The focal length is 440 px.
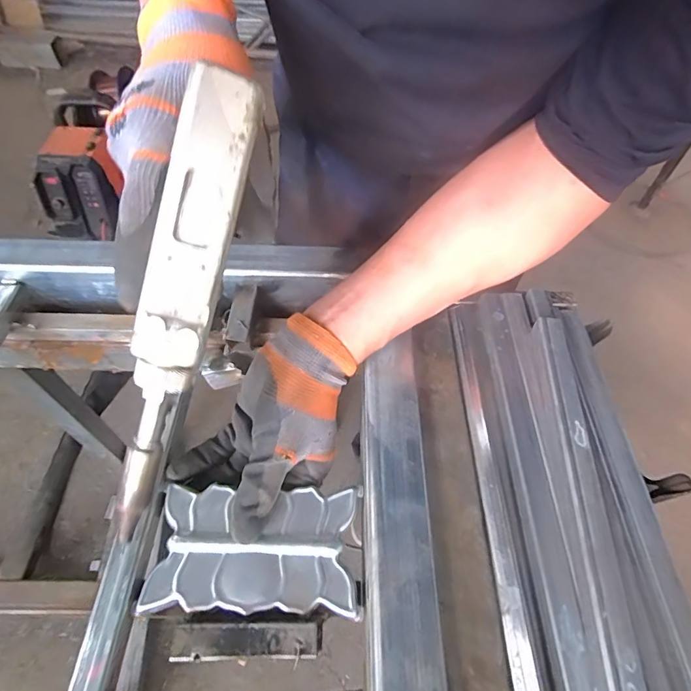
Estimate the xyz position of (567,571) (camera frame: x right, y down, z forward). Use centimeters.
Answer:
(14.2, 14.5, 28.2)

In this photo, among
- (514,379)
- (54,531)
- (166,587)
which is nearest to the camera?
(166,587)

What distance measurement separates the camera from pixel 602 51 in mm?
243

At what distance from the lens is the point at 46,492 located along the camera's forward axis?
841 millimetres

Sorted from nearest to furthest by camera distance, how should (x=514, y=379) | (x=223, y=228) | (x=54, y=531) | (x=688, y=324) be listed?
(x=223, y=228)
(x=514, y=379)
(x=54, y=531)
(x=688, y=324)

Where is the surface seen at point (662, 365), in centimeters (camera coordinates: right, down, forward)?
(125.5, 7.9, 174.0)

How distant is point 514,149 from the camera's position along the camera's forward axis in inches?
12.44

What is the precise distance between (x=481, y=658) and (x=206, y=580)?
0.563ft

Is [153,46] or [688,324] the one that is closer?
[153,46]

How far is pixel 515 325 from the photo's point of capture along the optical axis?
0.41 m

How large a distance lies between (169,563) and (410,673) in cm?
15.8

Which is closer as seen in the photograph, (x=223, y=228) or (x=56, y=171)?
(x=223, y=228)

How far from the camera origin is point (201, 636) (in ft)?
0.84

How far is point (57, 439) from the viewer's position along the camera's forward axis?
3.993 feet

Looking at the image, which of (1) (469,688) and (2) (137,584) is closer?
(1) (469,688)

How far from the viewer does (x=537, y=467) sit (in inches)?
12.88

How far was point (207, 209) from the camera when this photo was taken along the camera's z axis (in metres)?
0.20

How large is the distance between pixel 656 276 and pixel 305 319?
2.23 meters

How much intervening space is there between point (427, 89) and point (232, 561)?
32.6 centimetres

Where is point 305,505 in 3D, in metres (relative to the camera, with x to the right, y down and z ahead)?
(-0.028, 0.111, 0.306)

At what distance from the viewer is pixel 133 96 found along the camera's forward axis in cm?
21.8

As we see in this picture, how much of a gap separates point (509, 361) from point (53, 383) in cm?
66.9

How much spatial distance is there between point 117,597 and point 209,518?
0.07 metres
